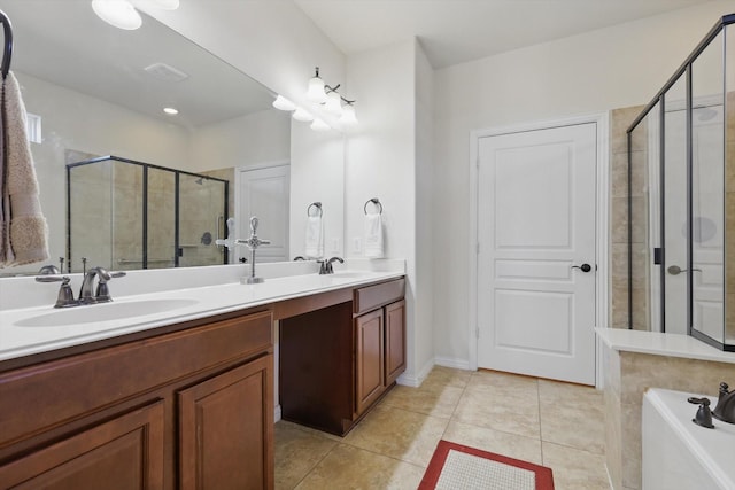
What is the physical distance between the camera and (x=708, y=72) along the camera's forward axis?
4.93ft

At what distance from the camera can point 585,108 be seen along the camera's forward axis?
252 centimetres

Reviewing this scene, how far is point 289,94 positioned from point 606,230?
244cm

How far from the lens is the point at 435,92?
9.96 ft

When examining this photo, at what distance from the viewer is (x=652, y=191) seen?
2.09 meters

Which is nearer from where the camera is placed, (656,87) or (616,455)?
(616,455)

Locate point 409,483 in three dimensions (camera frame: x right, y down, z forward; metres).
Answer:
(0.18, 1.04, 1.46)

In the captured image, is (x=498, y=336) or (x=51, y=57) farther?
(x=498, y=336)

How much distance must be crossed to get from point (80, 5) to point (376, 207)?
1.89 metres

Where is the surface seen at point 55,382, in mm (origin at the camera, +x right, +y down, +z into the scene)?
(-616, 272, 661)

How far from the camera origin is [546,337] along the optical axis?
2650 millimetres

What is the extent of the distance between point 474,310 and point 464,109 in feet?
5.71

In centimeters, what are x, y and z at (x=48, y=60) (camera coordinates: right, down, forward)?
(-110, -64, 115)

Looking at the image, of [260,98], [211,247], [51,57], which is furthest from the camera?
[260,98]

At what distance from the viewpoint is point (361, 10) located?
7.48 feet

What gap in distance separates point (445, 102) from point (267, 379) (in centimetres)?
273

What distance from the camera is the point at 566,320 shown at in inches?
102

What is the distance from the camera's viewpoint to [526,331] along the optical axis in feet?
8.89

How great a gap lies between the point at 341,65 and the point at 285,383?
2.45 m

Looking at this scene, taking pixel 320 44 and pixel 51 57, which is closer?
pixel 51 57

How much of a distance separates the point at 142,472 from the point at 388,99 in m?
2.59

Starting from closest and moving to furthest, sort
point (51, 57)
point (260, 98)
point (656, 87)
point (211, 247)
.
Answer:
point (51, 57)
point (211, 247)
point (260, 98)
point (656, 87)

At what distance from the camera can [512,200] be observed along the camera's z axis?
274 cm
